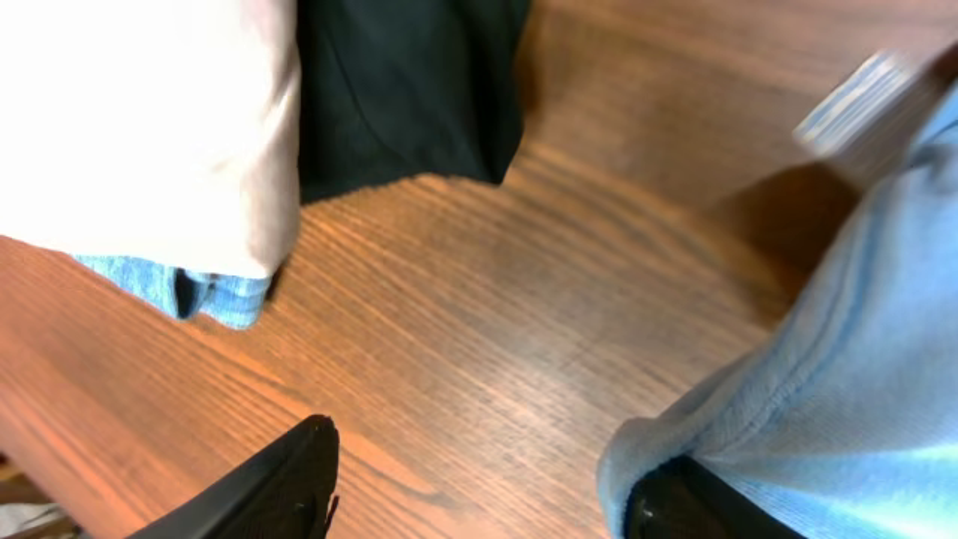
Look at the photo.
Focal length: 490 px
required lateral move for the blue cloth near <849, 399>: Right.
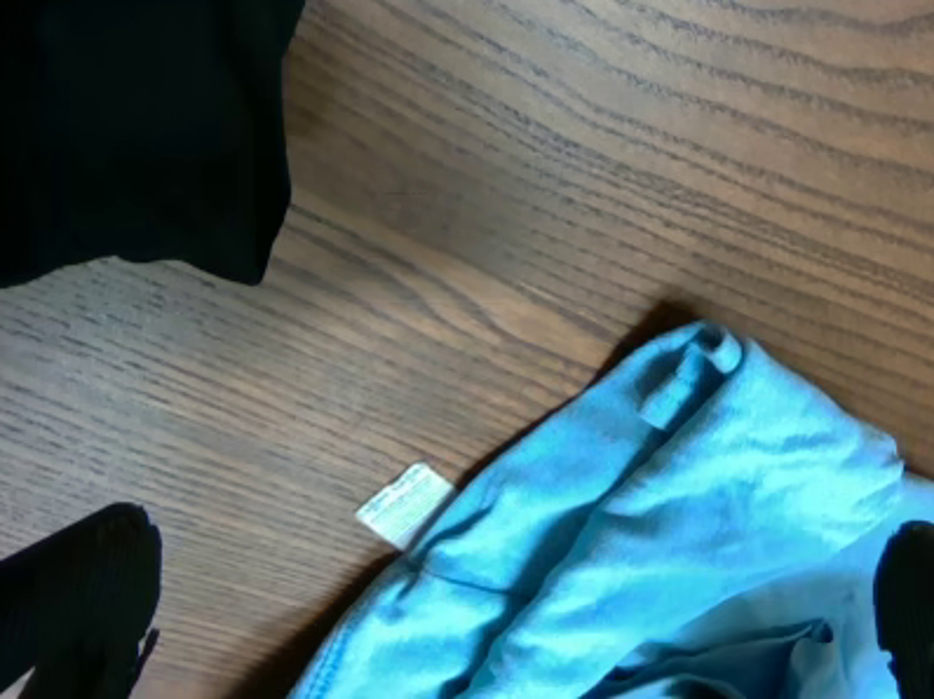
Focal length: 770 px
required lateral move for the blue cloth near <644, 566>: Right.
